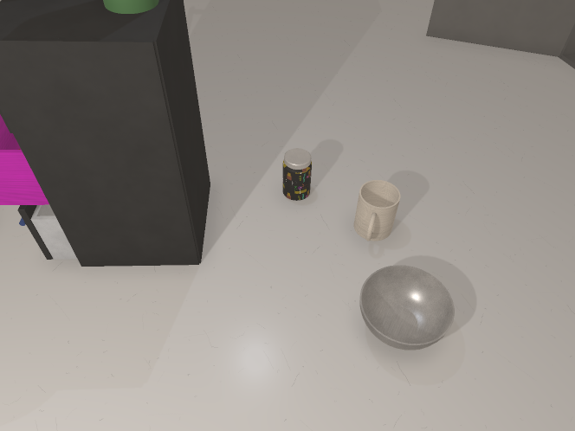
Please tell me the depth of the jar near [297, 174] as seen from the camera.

102.5 cm.

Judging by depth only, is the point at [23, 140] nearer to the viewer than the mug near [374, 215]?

Yep.

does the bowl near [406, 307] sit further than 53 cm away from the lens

Yep.

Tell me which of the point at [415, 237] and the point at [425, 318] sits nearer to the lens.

The point at [425, 318].

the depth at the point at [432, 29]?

163.7 cm.

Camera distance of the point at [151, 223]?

86.8 cm.

